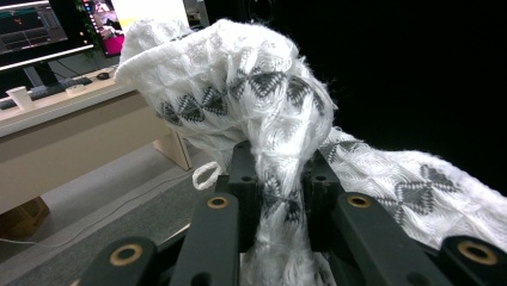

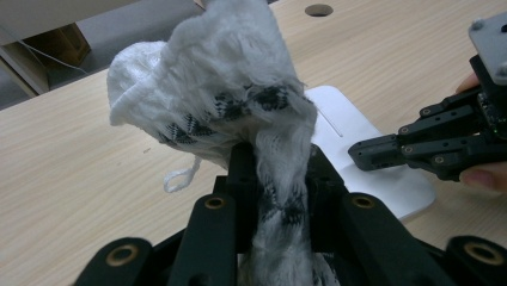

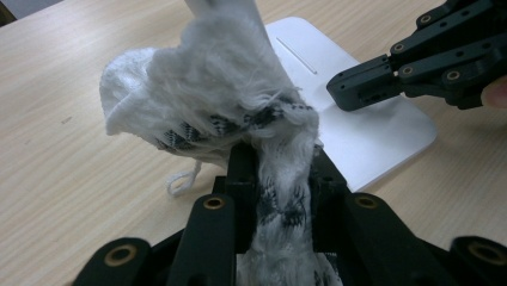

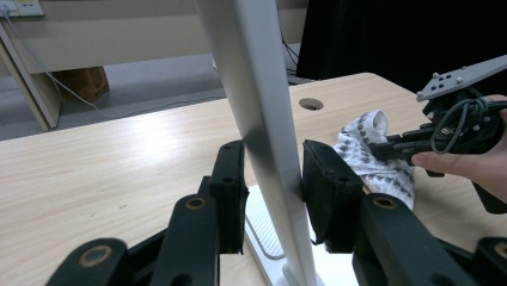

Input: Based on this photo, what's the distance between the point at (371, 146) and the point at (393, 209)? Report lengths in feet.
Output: It's about 1.0 feet.
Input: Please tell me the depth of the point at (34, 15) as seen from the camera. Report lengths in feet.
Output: I'd say 3.9 feet.
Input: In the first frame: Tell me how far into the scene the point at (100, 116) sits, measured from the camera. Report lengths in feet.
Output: I'd say 4.6 feet.
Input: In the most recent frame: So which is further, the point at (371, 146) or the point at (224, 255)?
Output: It would be the point at (371, 146).
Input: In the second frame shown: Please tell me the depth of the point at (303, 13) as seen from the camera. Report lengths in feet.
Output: Maybe 1.5 feet.
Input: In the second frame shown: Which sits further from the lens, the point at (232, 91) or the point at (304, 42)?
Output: The point at (304, 42) is deeper.
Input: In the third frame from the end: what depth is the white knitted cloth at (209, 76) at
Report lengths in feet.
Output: Around 0.3 feet.
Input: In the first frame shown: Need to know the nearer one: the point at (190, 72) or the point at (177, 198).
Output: That's the point at (190, 72).
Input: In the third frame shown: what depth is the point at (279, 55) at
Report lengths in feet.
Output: Roughly 0.7 feet from the viewpoint.
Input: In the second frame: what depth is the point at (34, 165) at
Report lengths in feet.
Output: It's about 1.0 feet away.
